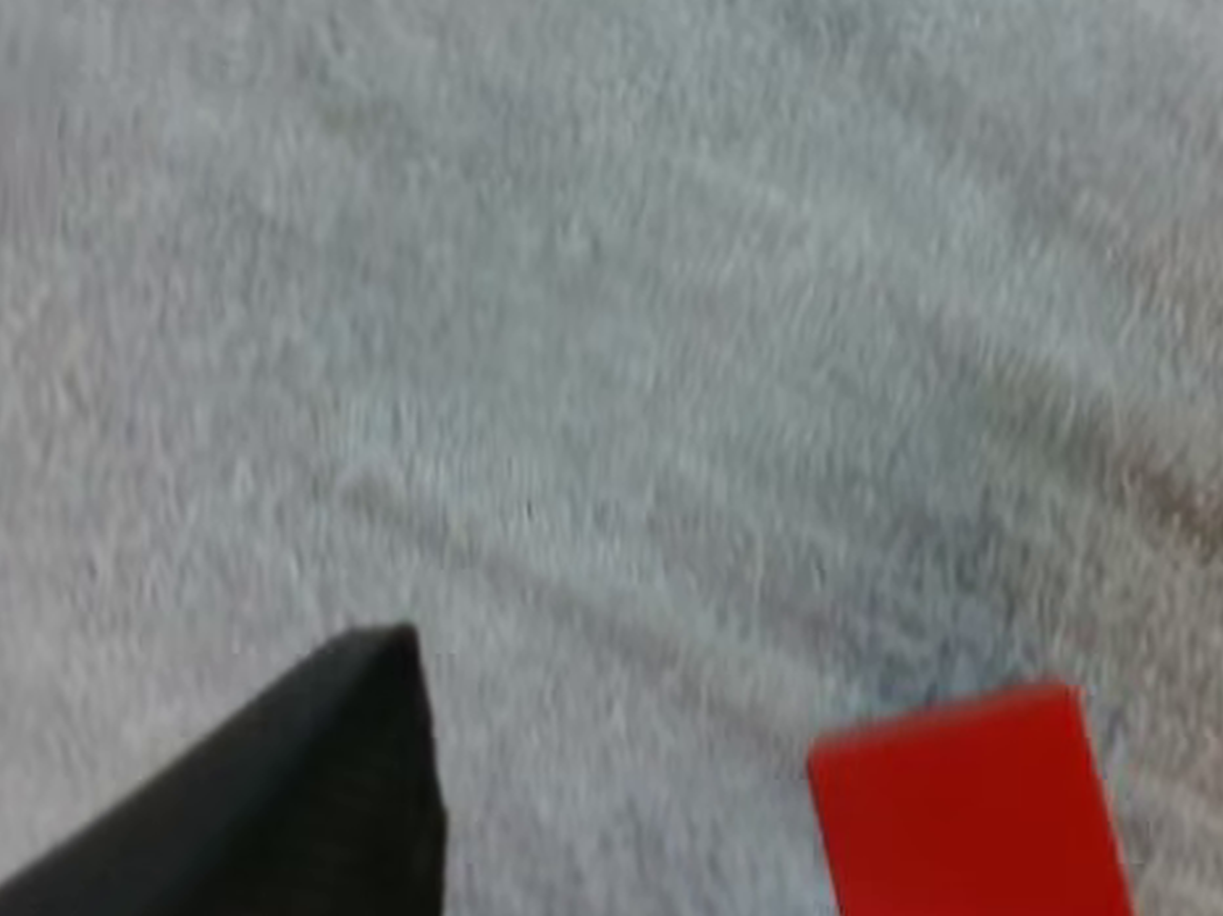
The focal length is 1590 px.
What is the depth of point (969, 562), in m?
0.281
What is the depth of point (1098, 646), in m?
0.279
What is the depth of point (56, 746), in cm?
28.0
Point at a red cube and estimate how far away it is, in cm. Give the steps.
Location: (961, 812)
Edges: (838, 892), (1112, 829)
Size in pixels = sqrt((1112 - 838)^2 + (892 - 829)^2) = 281 px
Physical size: about 3.7 cm
Distance = focal length * physical size / size in pixels = 1590 * 3.7 / 281 = 20.9 cm
